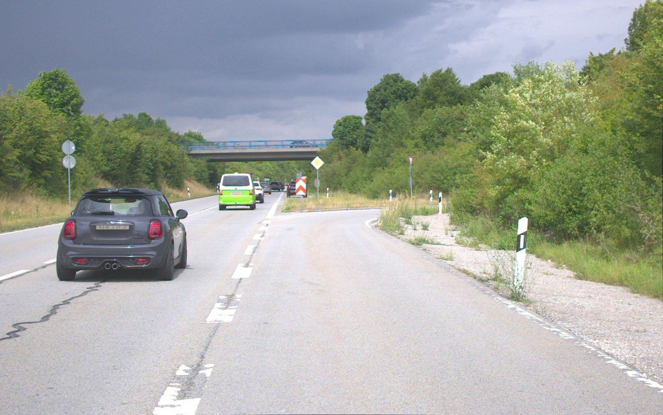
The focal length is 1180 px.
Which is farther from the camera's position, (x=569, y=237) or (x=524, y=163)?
(x=524, y=163)

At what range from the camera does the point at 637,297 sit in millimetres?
17350

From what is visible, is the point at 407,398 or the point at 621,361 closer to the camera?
the point at 407,398

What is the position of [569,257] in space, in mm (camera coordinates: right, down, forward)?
(5040, 1124, 24832)

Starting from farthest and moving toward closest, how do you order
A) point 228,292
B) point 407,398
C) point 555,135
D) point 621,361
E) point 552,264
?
point 555,135, point 552,264, point 228,292, point 621,361, point 407,398

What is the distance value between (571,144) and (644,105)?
5.72 meters

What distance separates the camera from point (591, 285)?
18965 millimetres

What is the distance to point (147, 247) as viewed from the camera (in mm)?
16742

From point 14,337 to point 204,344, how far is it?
1892 mm

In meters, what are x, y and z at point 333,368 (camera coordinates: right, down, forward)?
(0.04, 1.30, 9.43)

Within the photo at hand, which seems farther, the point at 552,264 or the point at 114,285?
the point at 552,264

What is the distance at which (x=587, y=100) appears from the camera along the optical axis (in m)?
32.5

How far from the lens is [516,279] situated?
18.9 meters

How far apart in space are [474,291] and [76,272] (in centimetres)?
594

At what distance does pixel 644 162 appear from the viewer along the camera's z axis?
89.4 ft

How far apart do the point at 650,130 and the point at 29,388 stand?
76.1 feet

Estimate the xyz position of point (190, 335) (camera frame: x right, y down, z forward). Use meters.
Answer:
(-1.33, 1.25, 11.32)

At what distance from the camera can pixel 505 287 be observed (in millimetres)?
16746

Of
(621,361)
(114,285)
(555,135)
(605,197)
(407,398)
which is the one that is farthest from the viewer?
(555,135)

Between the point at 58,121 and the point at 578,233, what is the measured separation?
4160cm

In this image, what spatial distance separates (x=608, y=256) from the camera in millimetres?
22710

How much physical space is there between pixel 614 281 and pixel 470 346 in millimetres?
10390

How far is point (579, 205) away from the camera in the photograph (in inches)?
1104
